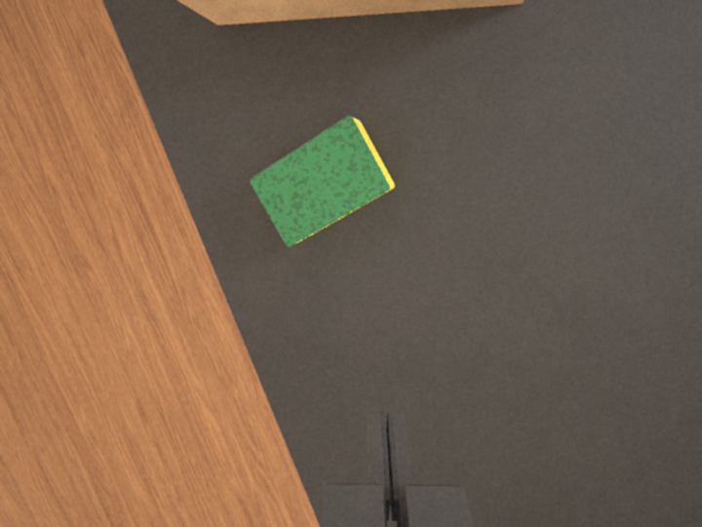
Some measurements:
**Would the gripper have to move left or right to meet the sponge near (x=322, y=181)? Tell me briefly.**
Left, as far as I can tell.

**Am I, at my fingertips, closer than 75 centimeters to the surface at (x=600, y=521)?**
yes

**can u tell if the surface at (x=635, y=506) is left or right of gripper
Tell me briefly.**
From what I can see, right.

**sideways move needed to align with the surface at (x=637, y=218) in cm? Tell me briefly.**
It's 18.6 centimeters to the right.

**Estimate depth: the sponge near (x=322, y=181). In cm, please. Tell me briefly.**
Roughly 31.5 centimeters.

